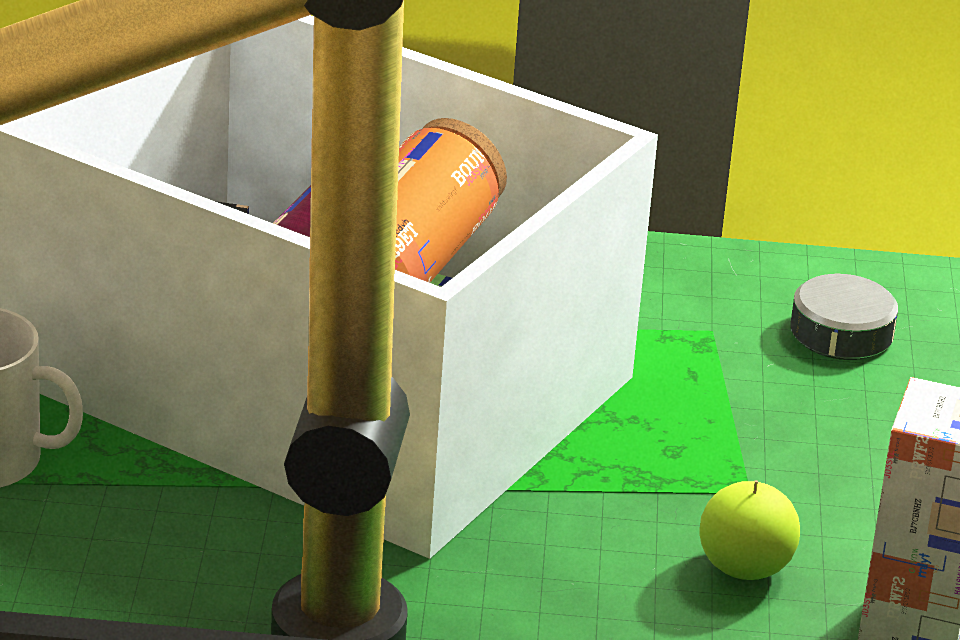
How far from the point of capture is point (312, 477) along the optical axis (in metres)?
2.044

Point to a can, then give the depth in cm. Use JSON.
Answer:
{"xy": [844, 316], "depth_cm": 250.6}

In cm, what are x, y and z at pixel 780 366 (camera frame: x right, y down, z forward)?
(24.2, 3.7, 250.2)

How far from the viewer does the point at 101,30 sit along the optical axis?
1.843 meters

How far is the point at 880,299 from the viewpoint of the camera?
253.2 cm

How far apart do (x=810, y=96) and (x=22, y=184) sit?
102.04 inches

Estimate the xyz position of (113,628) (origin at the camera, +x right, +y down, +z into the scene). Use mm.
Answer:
(-216, 182, 1833)

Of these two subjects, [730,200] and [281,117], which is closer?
[281,117]

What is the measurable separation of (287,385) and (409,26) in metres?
2.661

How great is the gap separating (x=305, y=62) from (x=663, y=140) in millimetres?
1574

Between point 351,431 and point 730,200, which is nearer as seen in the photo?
point 351,431

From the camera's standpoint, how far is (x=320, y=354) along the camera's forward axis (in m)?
2.012

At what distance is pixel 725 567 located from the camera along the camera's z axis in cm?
223.2

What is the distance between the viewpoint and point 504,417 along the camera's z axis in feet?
7.489

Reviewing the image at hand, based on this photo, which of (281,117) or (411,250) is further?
(281,117)

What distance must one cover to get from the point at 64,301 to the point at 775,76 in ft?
8.529

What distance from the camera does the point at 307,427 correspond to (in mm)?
2029

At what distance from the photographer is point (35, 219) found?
231.8 cm
